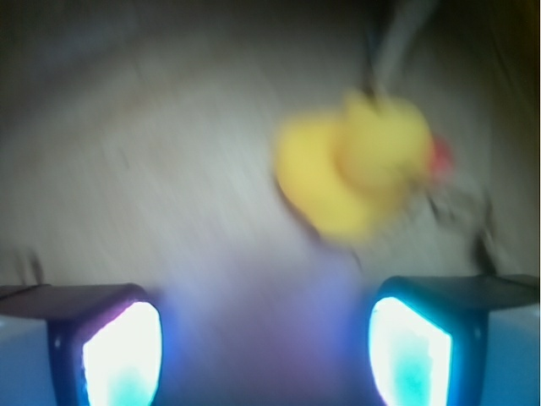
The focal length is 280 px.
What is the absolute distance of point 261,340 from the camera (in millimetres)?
66

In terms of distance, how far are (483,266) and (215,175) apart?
0.258 feet

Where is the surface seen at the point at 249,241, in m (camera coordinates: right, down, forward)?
(-0.002, 0.009, 0.071)

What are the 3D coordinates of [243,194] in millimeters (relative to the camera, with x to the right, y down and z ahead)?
(-4, -3, 73)

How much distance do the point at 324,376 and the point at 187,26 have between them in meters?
0.100

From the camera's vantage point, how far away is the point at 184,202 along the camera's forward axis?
0.232 ft

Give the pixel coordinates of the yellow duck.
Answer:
(355,165)

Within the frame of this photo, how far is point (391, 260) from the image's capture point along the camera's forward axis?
2.86 inches

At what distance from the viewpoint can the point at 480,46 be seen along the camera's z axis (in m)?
0.083

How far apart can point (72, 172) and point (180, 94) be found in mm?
35

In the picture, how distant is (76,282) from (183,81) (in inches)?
2.29

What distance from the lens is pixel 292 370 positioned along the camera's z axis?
0.066 m

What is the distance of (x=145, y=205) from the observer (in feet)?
0.227

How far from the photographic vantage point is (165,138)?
73 mm

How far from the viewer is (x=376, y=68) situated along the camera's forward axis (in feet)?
0.266
